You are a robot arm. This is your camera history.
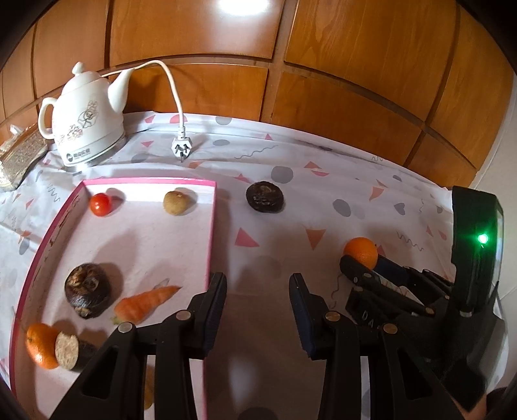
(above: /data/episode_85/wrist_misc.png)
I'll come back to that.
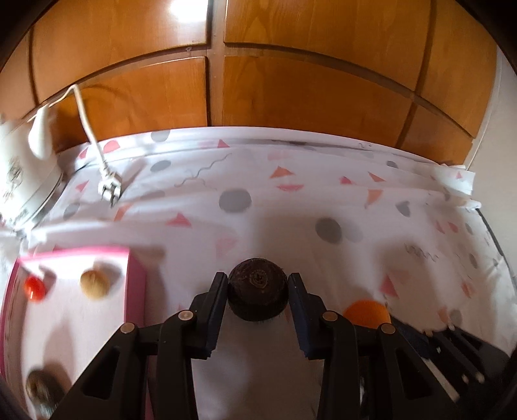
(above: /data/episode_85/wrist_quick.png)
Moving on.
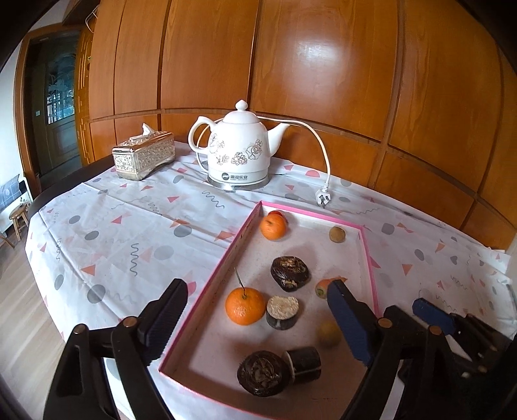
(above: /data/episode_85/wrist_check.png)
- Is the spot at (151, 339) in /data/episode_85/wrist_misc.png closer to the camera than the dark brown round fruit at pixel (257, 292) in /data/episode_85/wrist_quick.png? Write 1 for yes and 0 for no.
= 1
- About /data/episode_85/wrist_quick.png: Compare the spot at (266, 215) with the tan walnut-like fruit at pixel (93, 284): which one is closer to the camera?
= tan walnut-like fruit at pixel (93, 284)
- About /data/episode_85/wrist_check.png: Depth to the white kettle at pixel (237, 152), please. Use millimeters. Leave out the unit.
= 388
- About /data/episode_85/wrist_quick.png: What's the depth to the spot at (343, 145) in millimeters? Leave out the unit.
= 306
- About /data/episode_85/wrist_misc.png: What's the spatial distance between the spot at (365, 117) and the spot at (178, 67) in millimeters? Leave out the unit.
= 404
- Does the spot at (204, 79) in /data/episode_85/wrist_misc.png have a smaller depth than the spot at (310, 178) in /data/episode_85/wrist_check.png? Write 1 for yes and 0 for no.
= 1
